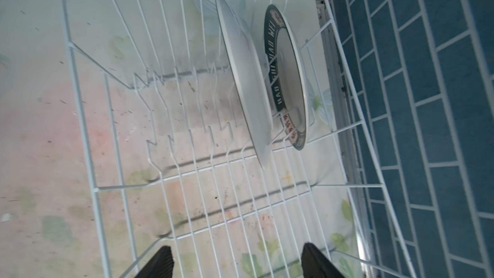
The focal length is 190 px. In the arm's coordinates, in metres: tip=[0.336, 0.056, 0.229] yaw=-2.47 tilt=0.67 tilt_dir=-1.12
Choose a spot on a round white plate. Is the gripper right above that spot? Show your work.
Round white plate: pixel (243, 59)
Spot straight below the gripper: (209, 206)
Error right in the image ≈ 0.017 m
Error up in the image ≈ 0.131 m
Image right, in the arm's axes = (cos(yaw), sin(yaw)) = (cos(-2.47), sin(-2.47)) = (-0.783, -0.622)
Image up, in the arm's axes = (-sin(yaw), cos(yaw)) = (0.622, -0.783)
Move = error right × image right + error up × image up = 0.017 × (-0.783, -0.622) + 0.131 × (0.622, -0.783) = (0.068, -0.113) m
Goal = tip + move = (0.336, 0.056) + (0.068, -0.113) = (0.404, -0.057) m
Length of the move = √(0.068² + (-0.113)²) = 0.132 m
Lined up (within 0.02 m)? 0.132 ≥ 0.02, so no
